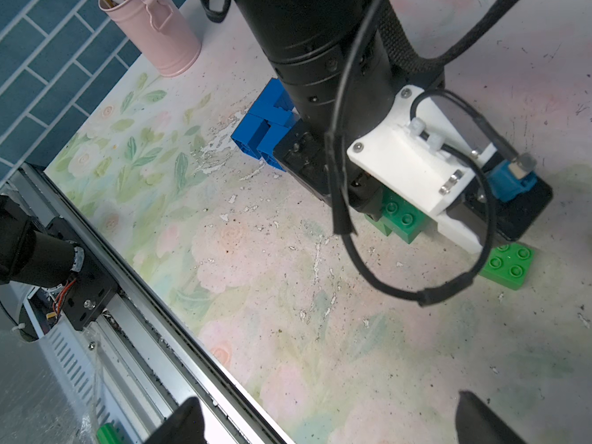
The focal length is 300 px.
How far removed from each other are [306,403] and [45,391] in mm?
352

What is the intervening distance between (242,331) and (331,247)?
0.419 ft

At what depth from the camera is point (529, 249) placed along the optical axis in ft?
0.753

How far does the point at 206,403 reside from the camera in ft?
1.032

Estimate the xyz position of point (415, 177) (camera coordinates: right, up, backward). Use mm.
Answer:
(63, 21, -152)

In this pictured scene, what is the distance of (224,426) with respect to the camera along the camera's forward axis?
29.8cm

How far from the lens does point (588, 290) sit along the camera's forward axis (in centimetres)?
21.9

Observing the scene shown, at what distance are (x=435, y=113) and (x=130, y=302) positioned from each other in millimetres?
417

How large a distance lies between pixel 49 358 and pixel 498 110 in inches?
24.33

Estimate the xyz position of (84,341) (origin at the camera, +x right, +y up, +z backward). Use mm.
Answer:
(-270, -145, -406)

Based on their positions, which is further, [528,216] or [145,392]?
[145,392]

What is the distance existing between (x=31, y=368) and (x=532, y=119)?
2.194 feet

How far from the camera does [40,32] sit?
22.38 inches

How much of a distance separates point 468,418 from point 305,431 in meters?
0.231

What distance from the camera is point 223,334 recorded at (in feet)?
1.096

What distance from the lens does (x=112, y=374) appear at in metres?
0.370

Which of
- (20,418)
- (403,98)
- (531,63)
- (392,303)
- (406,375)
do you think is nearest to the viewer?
(403,98)

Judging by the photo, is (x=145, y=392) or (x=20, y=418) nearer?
(x=145, y=392)

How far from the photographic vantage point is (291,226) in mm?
350

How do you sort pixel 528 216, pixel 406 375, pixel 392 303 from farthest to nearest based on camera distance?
pixel 392 303 → pixel 406 375 → pixel 528 216

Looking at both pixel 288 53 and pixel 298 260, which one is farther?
pixel 298 260

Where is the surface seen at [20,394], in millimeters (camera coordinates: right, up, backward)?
(-355, -210, -414)

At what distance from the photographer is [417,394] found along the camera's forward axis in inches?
9.45
